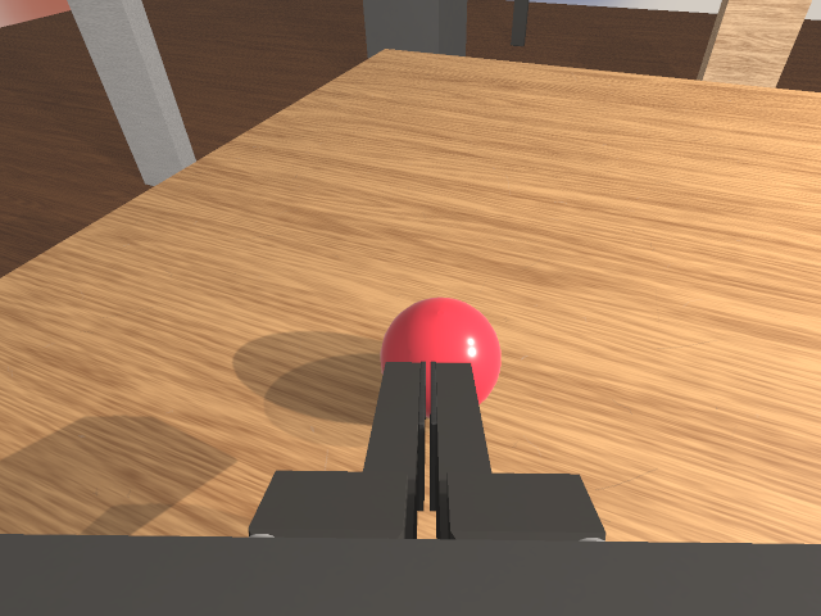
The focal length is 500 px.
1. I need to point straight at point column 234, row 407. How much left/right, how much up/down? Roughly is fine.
0.07 m to the left / 0.03 m down
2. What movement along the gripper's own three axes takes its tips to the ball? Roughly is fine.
0.01 m to the right / 0.00 m up / 0.03 m forward
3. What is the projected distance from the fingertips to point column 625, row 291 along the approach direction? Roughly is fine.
0.11 m
